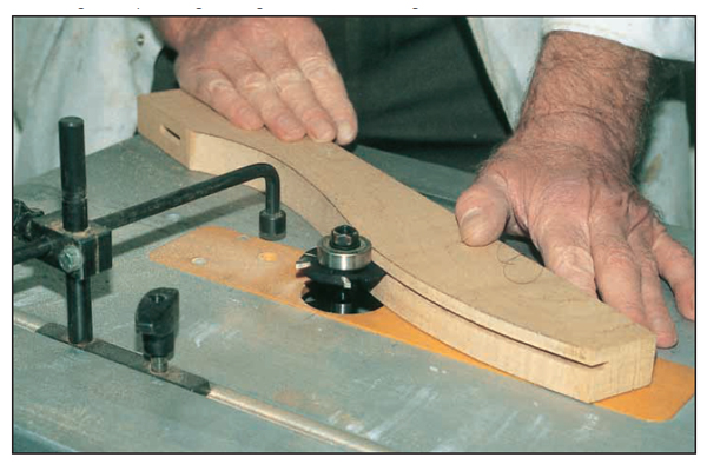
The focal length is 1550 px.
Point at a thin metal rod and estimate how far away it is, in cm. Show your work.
Location: (199, 192)
Endpoints: (96, 220), (277, 178)
Apparent size = sqrt((277 - 96)^2 + (220 - 178)^2) = 186 px
Physical size ≈ 12.1 cm
Depth = focal length * physical size / apparent size = 1550 * 12.1 / 186 = 100.8 cm
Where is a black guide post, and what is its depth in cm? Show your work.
Location: (76, 225)
Endpoints: (71, 117), (80, 343)
Apparent size = sqrt((80 - 71)^2 + (343 - 117)^2) = 226 px
Physical size ≈ 13.5 cm
Depth = focal length * physical size / apparent size = 1550 * 13.5 / 226 = 92.6 cm
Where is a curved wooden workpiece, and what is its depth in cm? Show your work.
Location: (428, 257)
Endpoints: (141, 98), (643, 384)
Apparent size = sqrt((643 - 141)^2 + (384 - 98)^2) = 578 px
Physical size ≈ 37.0 cm
Depth = focal length * physical size / apparent size = 1550 * 37.0 / 578 = 99.2 cm
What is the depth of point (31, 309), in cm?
99.6
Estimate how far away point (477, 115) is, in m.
1.42
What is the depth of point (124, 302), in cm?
100.5
